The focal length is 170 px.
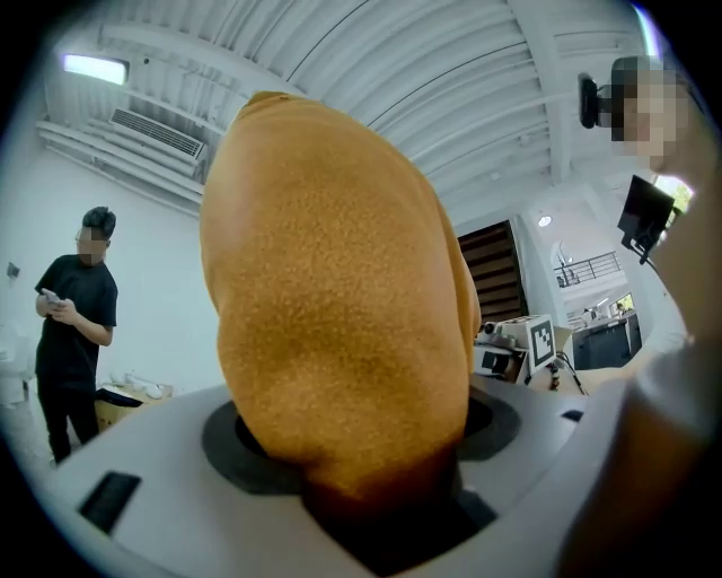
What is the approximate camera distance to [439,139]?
114.2cm

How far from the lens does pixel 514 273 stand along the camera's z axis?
2.006 metres

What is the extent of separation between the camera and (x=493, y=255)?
203.5cm

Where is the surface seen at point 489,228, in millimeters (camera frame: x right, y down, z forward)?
(1611, -742, 1824)

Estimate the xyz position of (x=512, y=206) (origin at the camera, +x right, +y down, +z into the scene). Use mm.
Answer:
(1586, -854, 1354)

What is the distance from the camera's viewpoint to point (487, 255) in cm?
204.8

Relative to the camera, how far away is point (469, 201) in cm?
170.8

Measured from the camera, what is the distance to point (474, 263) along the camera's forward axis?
2.302 meters

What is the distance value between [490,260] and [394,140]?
2.048 m

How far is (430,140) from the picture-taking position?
116.7 cm

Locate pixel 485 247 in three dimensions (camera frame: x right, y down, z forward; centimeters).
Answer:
(171.8, -54.3, 205.4)

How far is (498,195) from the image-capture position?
1474 millimetres

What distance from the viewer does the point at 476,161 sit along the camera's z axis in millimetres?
1261
